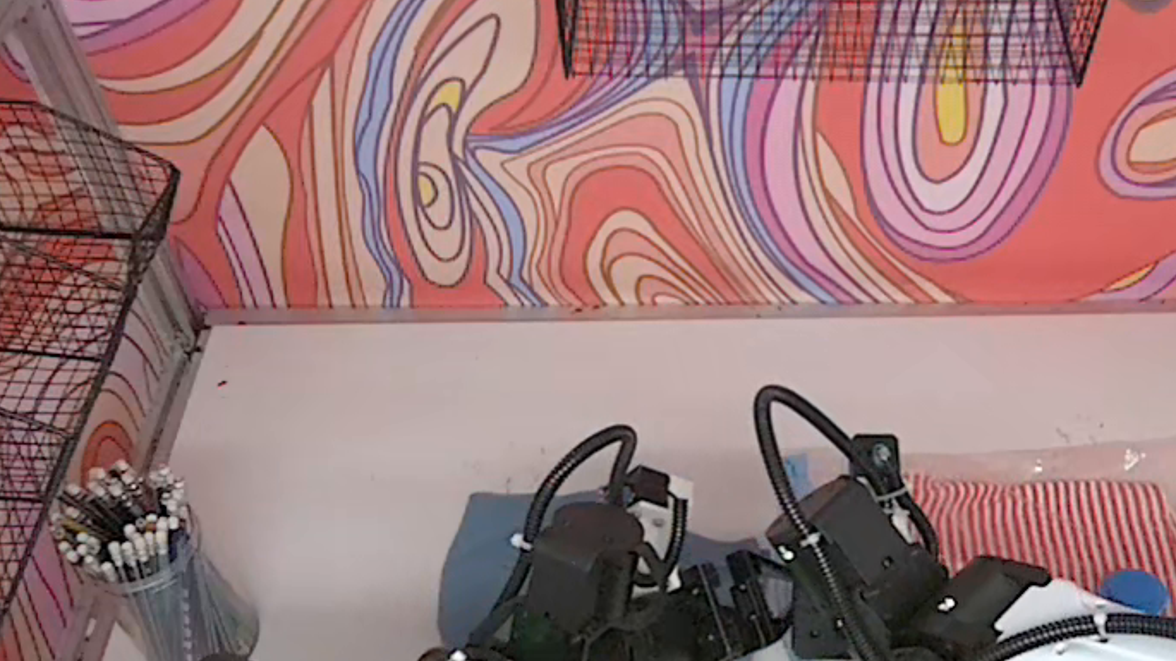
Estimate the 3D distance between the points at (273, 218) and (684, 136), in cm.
39.3
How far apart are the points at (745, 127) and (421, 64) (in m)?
0.28
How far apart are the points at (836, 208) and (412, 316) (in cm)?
43.6
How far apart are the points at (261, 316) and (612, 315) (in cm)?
34.9
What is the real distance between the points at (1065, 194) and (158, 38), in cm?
79.7
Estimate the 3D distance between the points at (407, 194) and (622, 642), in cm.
56.5
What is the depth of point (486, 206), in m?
1.17
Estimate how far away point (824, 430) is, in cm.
78.0
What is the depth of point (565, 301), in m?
1.26
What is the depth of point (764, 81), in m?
1.09
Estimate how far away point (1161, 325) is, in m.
1.26
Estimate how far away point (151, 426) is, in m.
1.20
